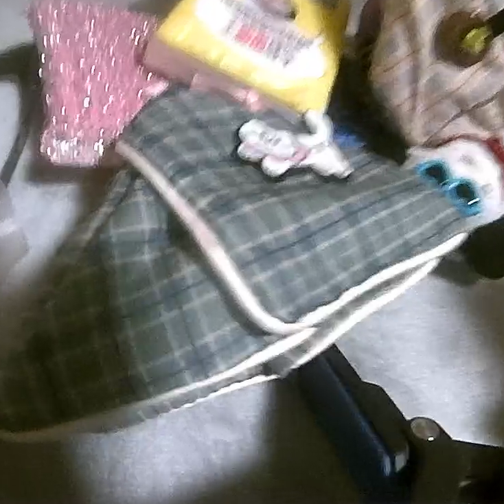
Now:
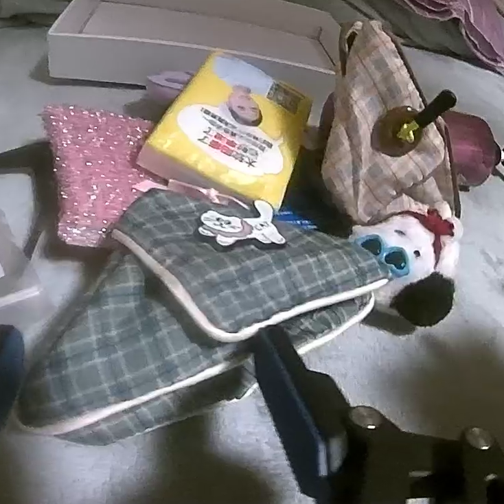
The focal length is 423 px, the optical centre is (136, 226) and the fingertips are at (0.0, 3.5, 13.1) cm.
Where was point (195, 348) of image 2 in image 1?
[240, 328]
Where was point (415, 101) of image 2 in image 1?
[483, 6]
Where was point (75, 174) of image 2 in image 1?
[65, 75]
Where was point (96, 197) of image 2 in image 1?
[90, 101]
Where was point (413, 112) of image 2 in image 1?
[481, 18]
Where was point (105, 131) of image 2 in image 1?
[103, 27]
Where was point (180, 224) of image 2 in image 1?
[211, 139]
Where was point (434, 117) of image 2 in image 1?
out of view
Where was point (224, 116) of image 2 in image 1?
[251, 6]
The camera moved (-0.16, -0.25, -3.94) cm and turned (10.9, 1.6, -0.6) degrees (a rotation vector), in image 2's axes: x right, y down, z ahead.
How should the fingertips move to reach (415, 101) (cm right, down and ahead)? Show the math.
Match in image 1: (483, 6)
Lens distortion: too large to triangulate
Estimated depth ≈ 15.7 cm
Right of the camera ≈ 12.7 cm
Down from the camera ≈ -5.7 cm
Offset = (right, down, depth) − fingertips = (12.7, -5.7, 15.7) − (0.0, 3.5, 13.1) = (12.7, -9.2, 2.6) cm
If I closed now, would that point be between the fingertips? no
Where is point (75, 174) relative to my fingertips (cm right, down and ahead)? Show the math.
Match in image 1: (65, 75)
Lens distortion: too large to triangulate
Estimated depth ≈ 18.5 cm
Right of the camera = (x − centre x) × depth ÷ focal length = (75 − 136) × 18.5 ÷ 423 = -2.7 cm
Down from the camera = (y − centre y) × depth ÷ focal length = (174 − 226) × 18.5 ÷ 423 = -2.3 cm
Offset = (right, down, depth) − fingertips = (-2.7, -2.3, 18.5) − (0.0, 3.5, 13.1) = (-2.7, -5.8, 5.4) cm
If I closed now, would that point be between the fingertips? no
